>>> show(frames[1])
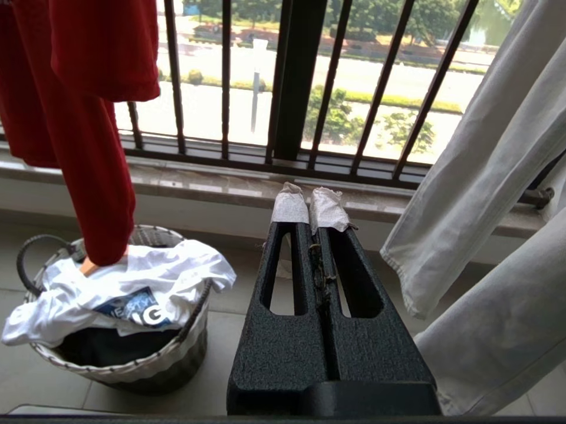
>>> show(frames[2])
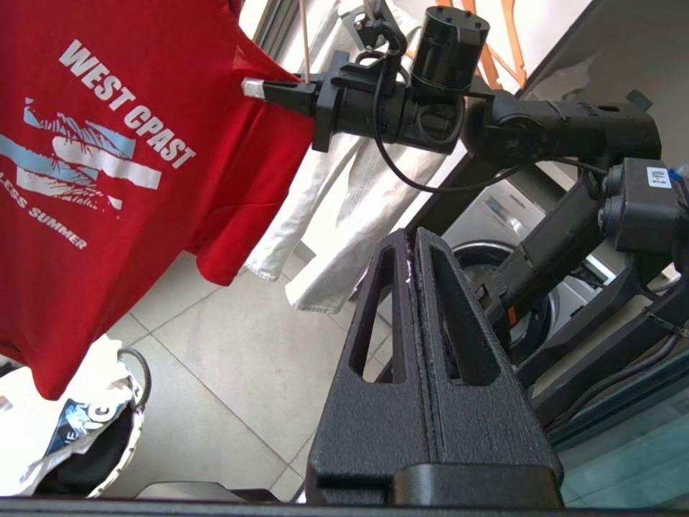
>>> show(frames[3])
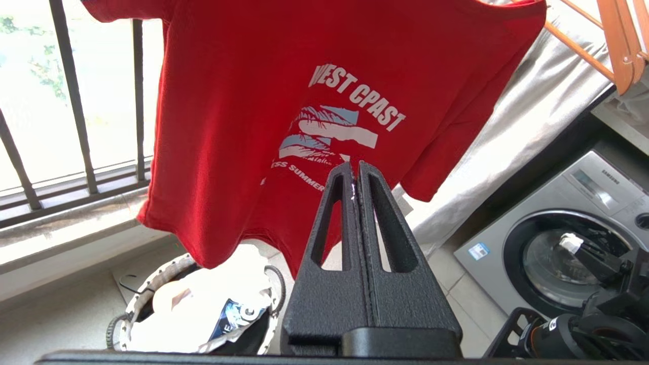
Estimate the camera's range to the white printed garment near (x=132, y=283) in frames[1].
Approximately 77.4 centimeters.
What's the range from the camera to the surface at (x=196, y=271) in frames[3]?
It's 99.7 centimeters away.
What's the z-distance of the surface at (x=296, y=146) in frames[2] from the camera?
Depth: 54.5 centimeters.
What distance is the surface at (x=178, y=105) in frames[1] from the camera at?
It's 106.1 centimeters away.
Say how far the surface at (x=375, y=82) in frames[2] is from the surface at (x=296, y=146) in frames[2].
Roughly 12.9 centimeters.
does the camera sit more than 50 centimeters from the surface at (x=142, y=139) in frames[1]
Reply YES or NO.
YES.
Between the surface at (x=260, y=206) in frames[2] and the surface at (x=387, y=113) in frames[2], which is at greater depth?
The surface at (x=260, y=206) in frames[2] is the farther one.
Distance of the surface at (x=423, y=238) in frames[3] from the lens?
102.3 centimeters or so.
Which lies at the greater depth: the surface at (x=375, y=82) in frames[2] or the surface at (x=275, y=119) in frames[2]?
I think the surface at (x=275, y=119) in frames[2].
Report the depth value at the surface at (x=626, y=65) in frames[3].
Approximately 52.6 centimeters.
